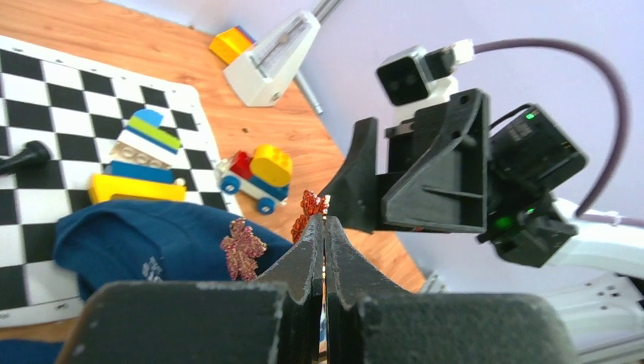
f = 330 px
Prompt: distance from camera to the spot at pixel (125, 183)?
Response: approx. 0.343 m

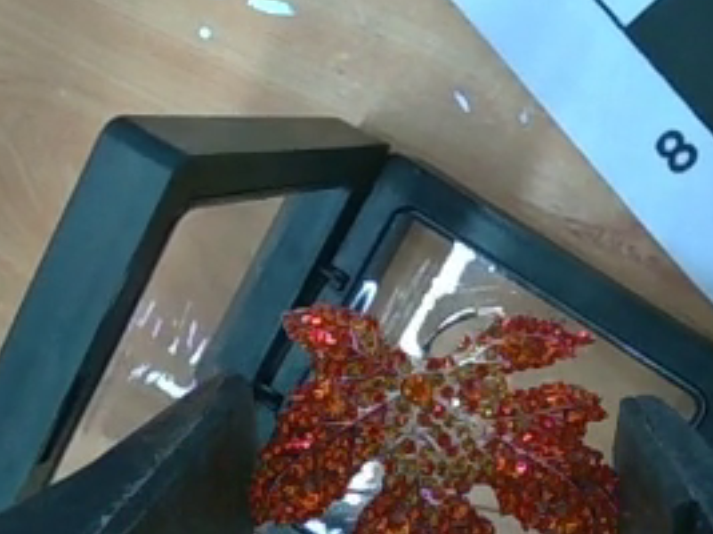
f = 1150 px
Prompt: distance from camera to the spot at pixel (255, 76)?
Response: approx. 0.201 m

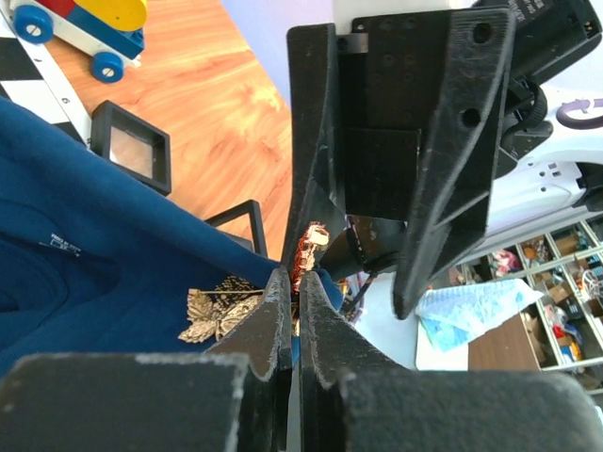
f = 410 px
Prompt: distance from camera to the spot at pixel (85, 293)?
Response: approx. 0.236 m

